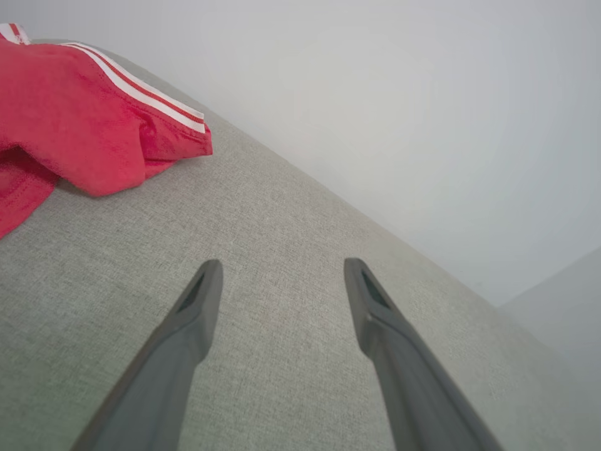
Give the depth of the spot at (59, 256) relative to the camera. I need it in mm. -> ~177 millimetres
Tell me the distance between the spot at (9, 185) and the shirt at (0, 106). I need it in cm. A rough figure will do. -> ~5 centimetres
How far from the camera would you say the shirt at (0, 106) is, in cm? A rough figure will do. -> ~15 centimetres
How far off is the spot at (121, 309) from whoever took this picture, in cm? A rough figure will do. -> ~18 centimetres
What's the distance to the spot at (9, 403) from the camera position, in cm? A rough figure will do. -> ~13 centimetres
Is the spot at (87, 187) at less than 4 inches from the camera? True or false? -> False
